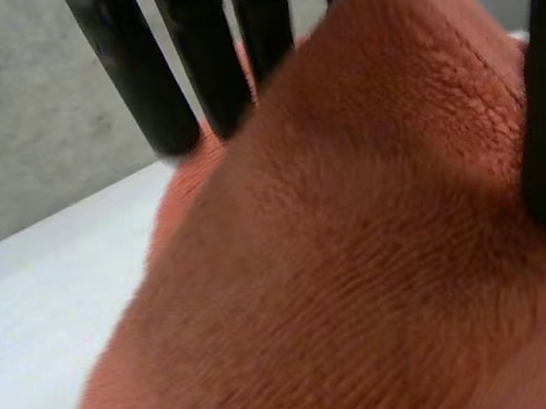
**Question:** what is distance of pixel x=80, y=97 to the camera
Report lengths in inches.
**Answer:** Approx. 25.8 inches.

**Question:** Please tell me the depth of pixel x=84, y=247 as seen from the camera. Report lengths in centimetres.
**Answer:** Approx. 48.8 centimetres.

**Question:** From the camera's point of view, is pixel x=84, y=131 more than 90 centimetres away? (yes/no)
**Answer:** No.

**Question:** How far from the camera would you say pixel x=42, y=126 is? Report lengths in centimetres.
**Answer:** Approx. 63.5 centimetres.

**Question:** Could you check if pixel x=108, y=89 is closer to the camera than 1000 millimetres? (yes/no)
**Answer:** Yes.

